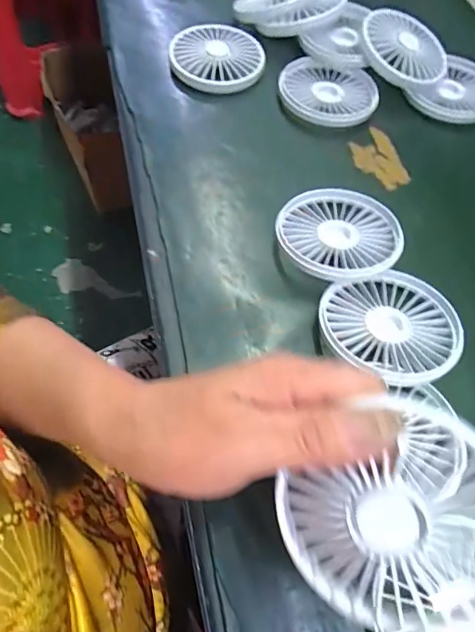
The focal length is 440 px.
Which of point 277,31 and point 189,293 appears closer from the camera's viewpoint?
point 189,293

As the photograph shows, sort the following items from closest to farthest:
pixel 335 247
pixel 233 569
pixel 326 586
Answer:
pixel 326 586 < pixel 233 569 < pixel 335 247

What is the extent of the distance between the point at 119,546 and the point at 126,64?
0.411 m

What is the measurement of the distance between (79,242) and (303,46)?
86.4 centimetres

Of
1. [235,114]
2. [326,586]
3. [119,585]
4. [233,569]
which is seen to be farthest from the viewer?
[235,114]

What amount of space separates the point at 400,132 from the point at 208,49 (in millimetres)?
197

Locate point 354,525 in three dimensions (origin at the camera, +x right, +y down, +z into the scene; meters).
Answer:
(0.045, 0.081, 0.171)

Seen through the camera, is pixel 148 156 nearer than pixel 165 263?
No

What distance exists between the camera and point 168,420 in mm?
171

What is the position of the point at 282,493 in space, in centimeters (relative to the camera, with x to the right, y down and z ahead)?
(1.9, 7.4, 18.6)

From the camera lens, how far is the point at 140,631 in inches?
10.55

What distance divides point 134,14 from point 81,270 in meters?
0.773

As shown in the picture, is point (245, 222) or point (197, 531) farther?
point (245, 222)

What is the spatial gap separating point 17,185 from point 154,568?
1.245 metres

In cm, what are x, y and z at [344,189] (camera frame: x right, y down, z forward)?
(8.3, -9.8, 34.1)

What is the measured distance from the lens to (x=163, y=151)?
0.368m

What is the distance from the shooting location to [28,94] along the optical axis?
4.083ft

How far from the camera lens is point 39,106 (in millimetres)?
1262

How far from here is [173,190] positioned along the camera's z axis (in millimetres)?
349

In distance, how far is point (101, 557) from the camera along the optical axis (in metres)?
0.267

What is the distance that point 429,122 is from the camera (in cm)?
42.2

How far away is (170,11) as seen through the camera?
1.560 feet

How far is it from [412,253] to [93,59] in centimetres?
115.7
